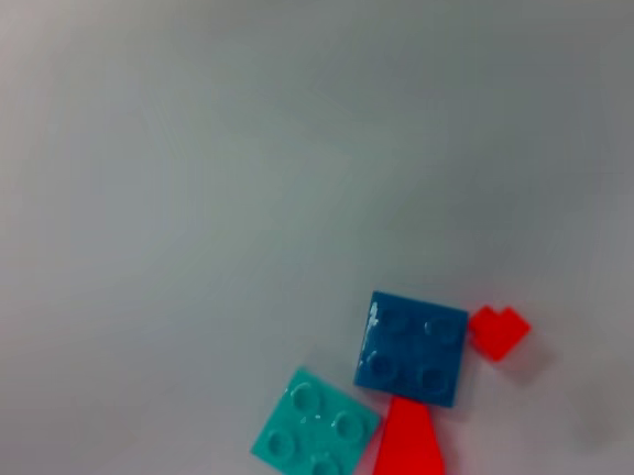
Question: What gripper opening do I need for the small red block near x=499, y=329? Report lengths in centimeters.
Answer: 1.7 centimeters.

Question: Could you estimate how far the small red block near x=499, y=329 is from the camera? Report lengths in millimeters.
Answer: 210 millimeters.

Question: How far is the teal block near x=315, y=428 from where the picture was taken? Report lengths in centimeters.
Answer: 20.9 centimeters.

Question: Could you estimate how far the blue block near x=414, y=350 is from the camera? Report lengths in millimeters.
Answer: 209 millimeters.

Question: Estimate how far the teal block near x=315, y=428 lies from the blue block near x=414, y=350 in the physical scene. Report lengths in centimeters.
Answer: 3.9 centimeters.

